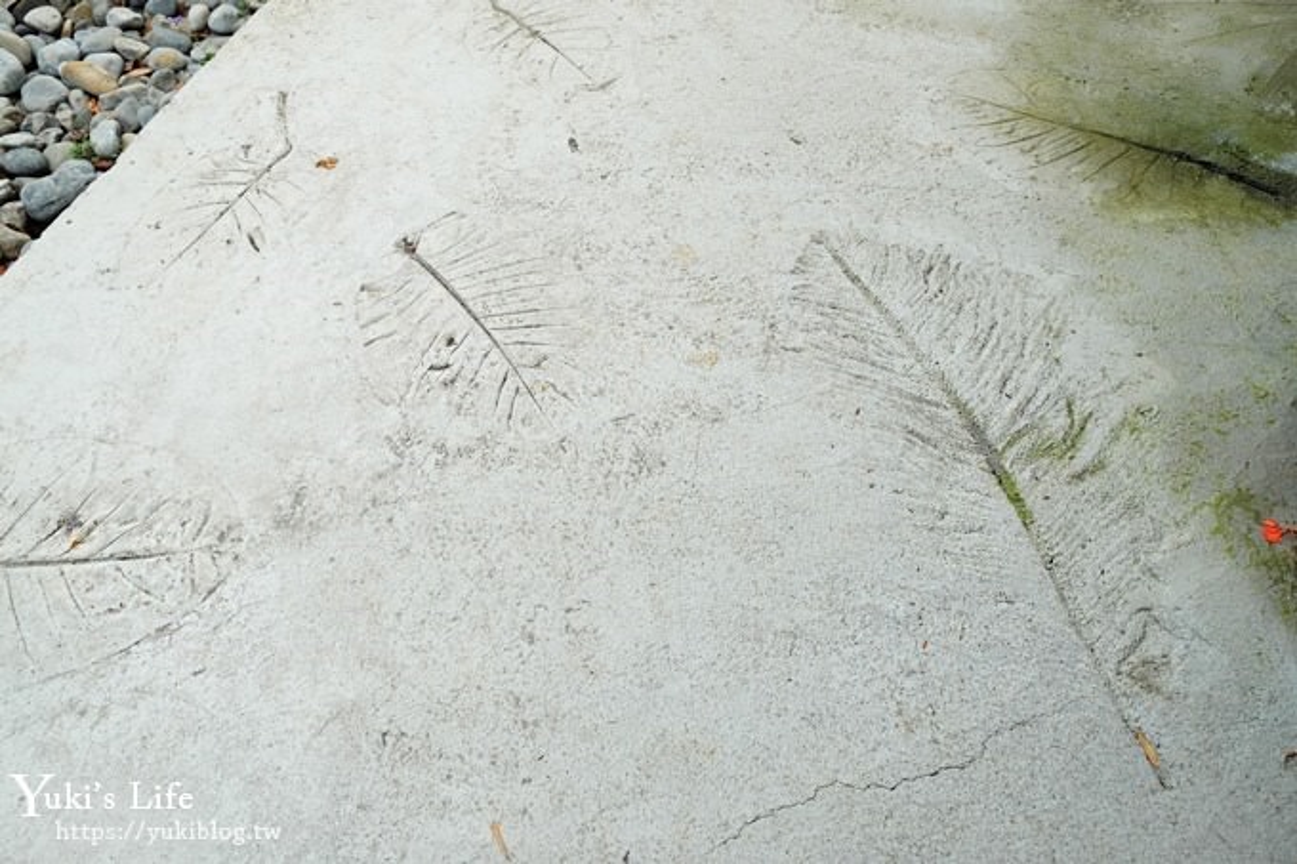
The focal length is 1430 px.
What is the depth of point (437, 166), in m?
2.047
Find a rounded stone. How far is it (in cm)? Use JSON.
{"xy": [58, 189], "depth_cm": 212.0}
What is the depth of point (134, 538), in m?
1.721
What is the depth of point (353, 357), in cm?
185.3
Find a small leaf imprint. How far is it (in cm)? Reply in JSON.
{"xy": [464, 325], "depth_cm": 189.3}
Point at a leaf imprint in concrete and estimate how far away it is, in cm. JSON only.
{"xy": [1000, 418], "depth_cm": 179.8}
